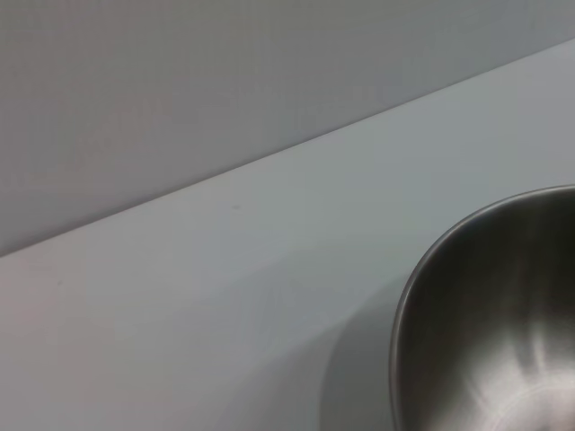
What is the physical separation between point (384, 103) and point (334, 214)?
0.133m

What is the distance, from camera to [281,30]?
14.15 inches

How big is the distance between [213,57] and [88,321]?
177 mm

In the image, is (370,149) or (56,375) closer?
(56,375)

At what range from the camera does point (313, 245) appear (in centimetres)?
35.7

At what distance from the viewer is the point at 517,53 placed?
51.5cm

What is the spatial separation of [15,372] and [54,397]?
29 mm

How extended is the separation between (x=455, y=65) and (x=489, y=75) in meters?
0.044

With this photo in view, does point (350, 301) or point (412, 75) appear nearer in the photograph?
point (350, 301)

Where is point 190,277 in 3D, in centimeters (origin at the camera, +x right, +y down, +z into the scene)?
(-5.7, 3.7, 34.0)

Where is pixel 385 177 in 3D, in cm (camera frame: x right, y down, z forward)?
(7.7, -3.0, 40.4)

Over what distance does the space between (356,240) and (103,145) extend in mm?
171

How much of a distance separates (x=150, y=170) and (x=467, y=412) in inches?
9.62

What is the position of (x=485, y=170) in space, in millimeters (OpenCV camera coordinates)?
(150, -35, 406)

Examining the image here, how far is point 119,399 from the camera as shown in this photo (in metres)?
0.284

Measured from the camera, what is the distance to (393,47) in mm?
423

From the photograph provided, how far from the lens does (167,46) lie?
32.3cm

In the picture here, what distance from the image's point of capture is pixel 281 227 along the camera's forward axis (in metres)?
0.370

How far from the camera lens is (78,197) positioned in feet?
1.173

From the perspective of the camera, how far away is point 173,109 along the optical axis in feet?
1.154
